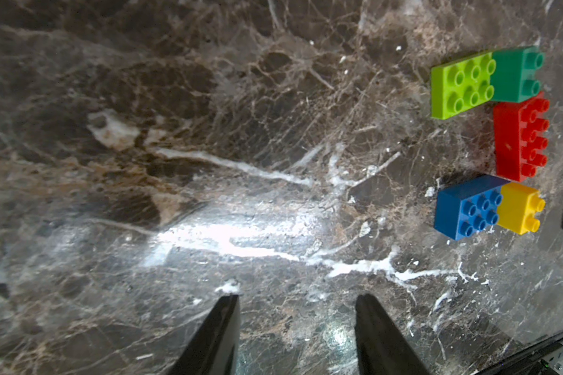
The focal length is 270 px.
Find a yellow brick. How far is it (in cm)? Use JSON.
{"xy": [522, 204], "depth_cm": 20.1}
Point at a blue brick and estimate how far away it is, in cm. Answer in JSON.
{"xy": [467, 202], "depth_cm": 19.5}
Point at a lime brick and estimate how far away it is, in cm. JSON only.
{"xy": [462, 87], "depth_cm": 17.5}
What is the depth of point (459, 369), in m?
0.310
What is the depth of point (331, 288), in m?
0.181
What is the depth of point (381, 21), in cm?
14.7
